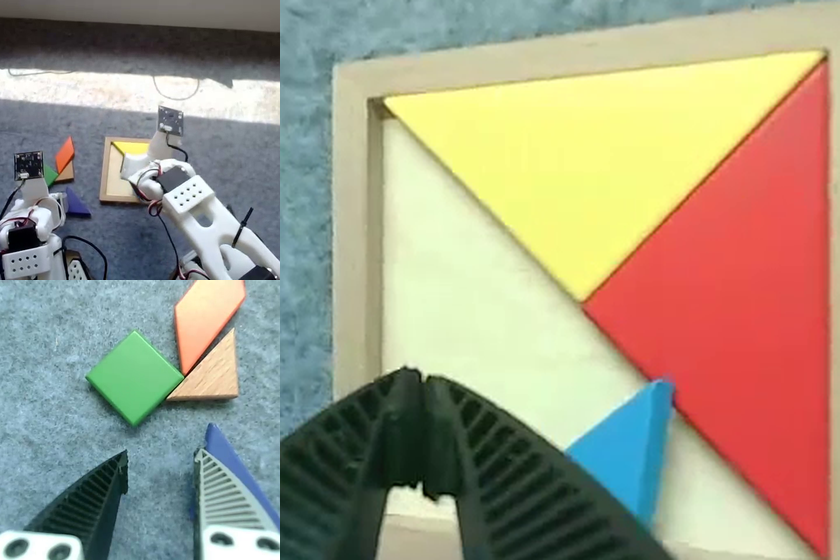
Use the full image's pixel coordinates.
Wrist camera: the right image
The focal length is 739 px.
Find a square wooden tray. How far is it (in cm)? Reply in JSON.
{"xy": [357, 268], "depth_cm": 18.4}
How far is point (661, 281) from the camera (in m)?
0.157
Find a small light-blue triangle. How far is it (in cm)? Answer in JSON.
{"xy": [624, 447], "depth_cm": 15.5}
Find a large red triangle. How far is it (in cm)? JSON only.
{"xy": [739, 301], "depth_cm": 15.1}
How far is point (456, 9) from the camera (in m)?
0.183
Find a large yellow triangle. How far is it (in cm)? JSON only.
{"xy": [600, 170], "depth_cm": 16.2}
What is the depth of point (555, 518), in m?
0.091
